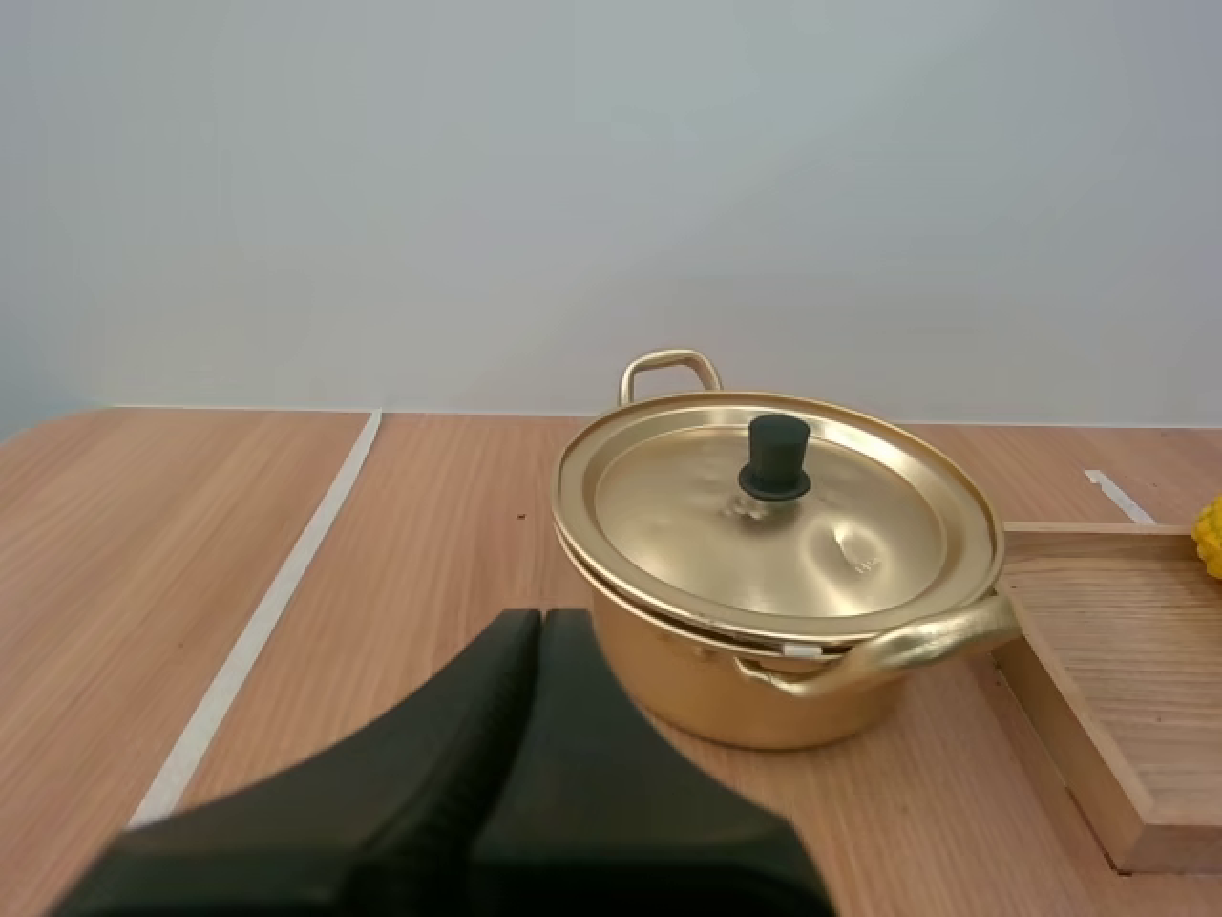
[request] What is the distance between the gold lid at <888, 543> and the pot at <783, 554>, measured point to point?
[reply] 42 millimeters.
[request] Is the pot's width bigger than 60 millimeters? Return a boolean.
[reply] True
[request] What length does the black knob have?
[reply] 31 millimeters.
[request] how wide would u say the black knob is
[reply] 20 millimeters.
